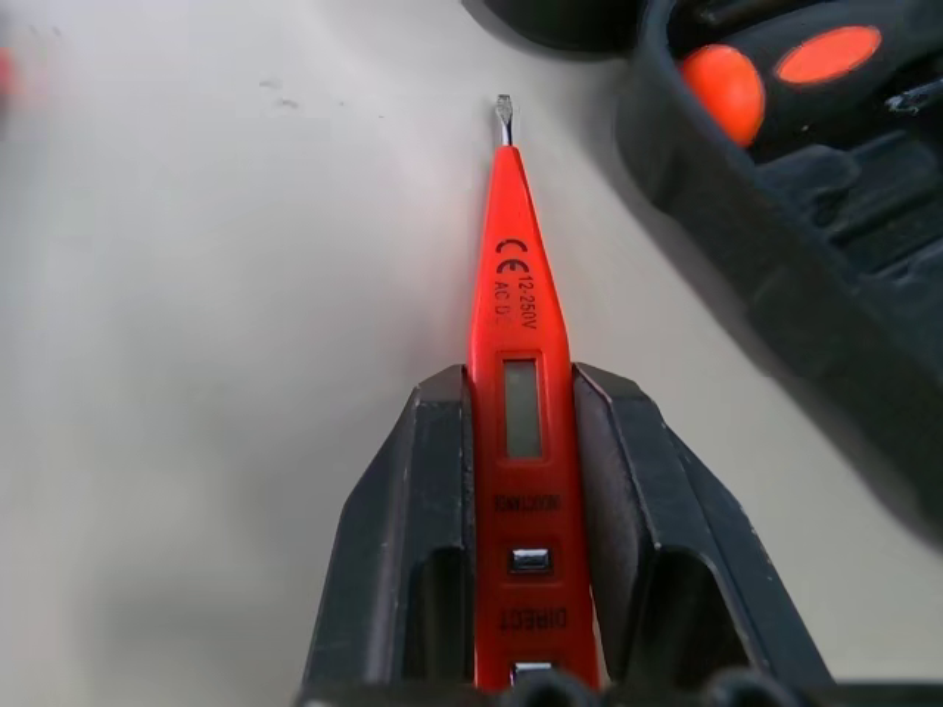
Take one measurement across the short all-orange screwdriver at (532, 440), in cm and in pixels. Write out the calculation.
Actual span ≈ 8.1 cm
Edges: (526, 179), (538, 662)
Span in the image = √((538 − 526)² + (662 − 179)²) = 483 px
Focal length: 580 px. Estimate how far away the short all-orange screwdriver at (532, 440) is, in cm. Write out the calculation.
Distance = focal length × actual span / span in the image = 580 × 8.1 / 483 = 9.7 cm
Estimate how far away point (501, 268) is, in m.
0.10
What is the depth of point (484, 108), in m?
0.13
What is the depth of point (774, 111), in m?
0.11
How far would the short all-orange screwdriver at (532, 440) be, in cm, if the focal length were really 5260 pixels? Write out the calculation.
Distance = focal length × actual span / span in the image = 5260 × 8.1 / 483 = 88.2 cm
